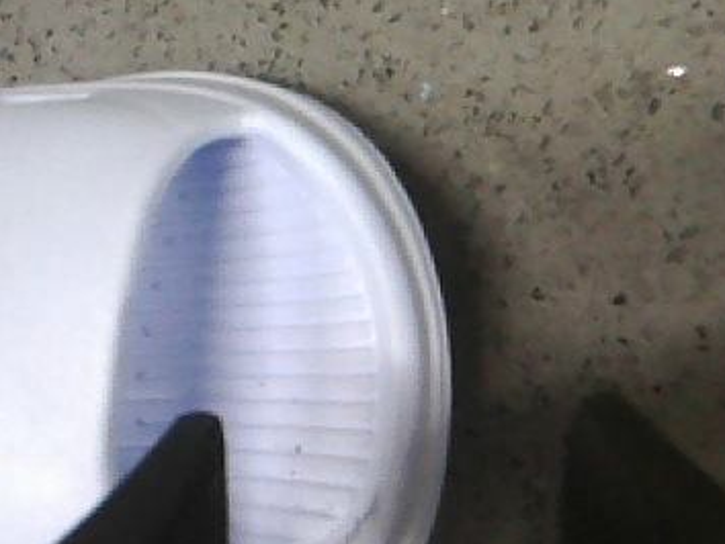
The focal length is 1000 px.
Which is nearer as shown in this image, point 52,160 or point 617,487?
point 617,487

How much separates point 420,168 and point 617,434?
0.097 m

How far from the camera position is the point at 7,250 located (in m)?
0.166

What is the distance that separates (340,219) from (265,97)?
0.033m

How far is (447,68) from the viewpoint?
193mm

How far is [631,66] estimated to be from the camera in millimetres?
177

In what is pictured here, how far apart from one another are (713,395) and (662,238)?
27mm

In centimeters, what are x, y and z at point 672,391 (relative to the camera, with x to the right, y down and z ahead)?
(5.1, 2.0, 16.5)

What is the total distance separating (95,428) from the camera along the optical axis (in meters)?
0.158

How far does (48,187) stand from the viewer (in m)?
0.170

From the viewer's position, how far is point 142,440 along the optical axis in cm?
16.4

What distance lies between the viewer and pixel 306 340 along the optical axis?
174 millimetres

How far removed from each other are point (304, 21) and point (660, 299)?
9.4 centimetres

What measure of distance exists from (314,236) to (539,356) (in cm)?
4.4

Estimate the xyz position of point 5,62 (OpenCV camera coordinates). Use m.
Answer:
(-0.085, -0.050, 0.241)

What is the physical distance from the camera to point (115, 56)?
0.227 m

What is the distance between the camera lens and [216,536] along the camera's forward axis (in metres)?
0.106

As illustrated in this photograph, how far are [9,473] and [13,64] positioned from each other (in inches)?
4.60

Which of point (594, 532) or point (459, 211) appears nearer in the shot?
point (594, 532)

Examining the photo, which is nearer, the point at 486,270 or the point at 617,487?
the point at 617,487

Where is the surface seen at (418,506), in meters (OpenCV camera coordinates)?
(0.009, 0.035, 0.154)

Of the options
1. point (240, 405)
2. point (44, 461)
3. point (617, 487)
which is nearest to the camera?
point (617, 487)

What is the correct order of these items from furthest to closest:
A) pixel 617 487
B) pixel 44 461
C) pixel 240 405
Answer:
pixel 240 405 → pixel 44 461 → pixel 617 487
